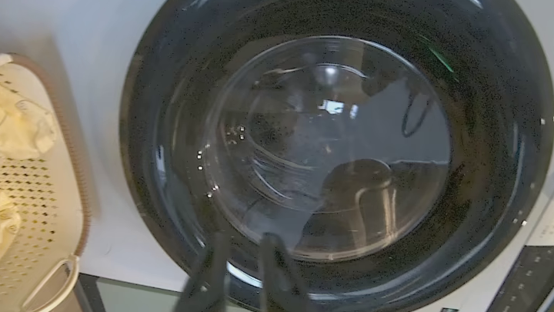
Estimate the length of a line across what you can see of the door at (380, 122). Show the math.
Actual span ≈ 45.7 cm
Edge pixels: (121, 122), (552, 122)
Span in the image = 552 − 121 = 431 px
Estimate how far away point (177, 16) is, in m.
0.379
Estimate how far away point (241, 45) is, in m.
0.407
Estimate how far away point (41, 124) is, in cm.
47.2
